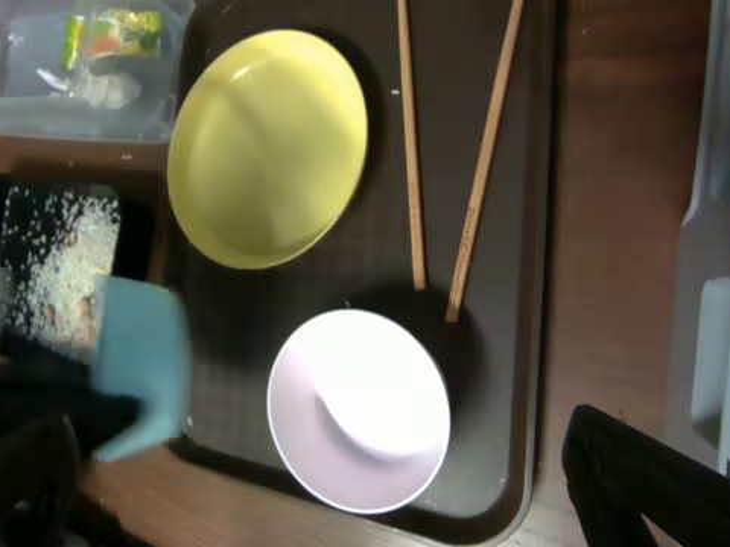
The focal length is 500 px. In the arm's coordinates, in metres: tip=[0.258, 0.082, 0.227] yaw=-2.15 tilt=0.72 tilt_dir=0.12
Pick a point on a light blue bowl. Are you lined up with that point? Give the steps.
Light blue bowl: at (140, 365)
Where the gripper would land if it went straight down: (503, 364)
Error right in the image ≈ -0.174 m
Error up in the image ≈ -0.001 m
Image right, in the arm's axes = (cos(yaw), sin(yaw)) = (cos(-2.15), sin(-2.15)) = (-0.547, -0.837)
Image up, in the arm's axes = (-sin(yaw), cos(yaw)) = (0.837, -0.547)
Move = error right · image right + error up · image up = -0.174 · (-0.547, -0.837) + (-0.001) · (0.837, -0.547) = (0.094, 0.146) m
Target = tip + move = (0.258, 0.082) + (0.094, 0.146) = (0.352, 0.228) m
Distance to move = √(0.094² + 0.146²) = 0.174 m
Lined up (within 0.02 m)? 0.174 ≥ 0.02, so no
